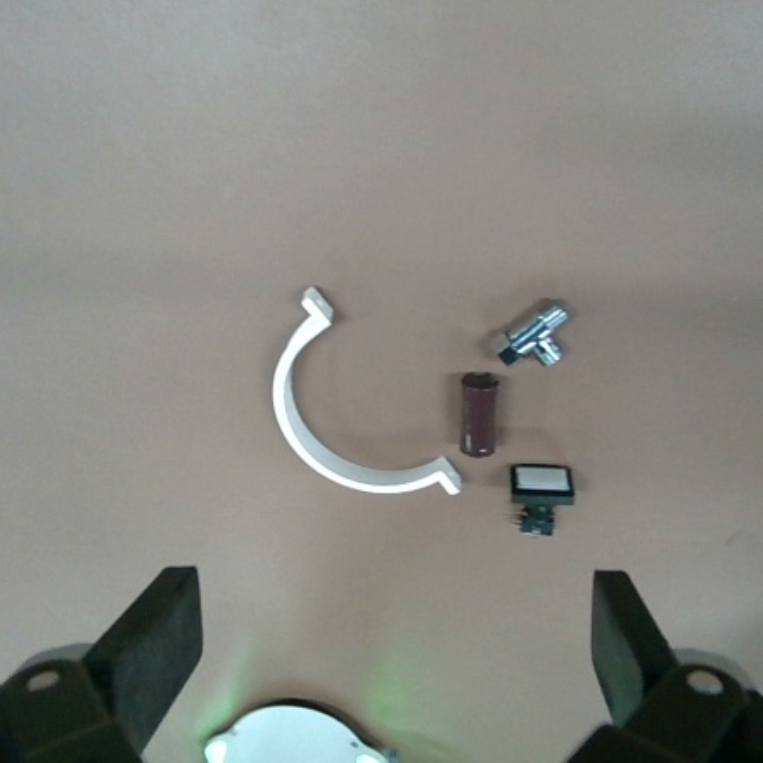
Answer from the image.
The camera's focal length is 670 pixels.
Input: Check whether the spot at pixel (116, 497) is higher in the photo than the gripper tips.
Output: Yes
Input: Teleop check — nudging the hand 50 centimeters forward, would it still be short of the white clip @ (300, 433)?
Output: No
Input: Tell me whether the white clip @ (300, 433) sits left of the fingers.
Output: Yes
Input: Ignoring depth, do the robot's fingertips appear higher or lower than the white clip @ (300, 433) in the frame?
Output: Lower
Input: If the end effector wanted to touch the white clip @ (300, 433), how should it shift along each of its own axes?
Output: Left 10.2 centimeters / down 3.4 centimeters / forward 37.8 centimeters
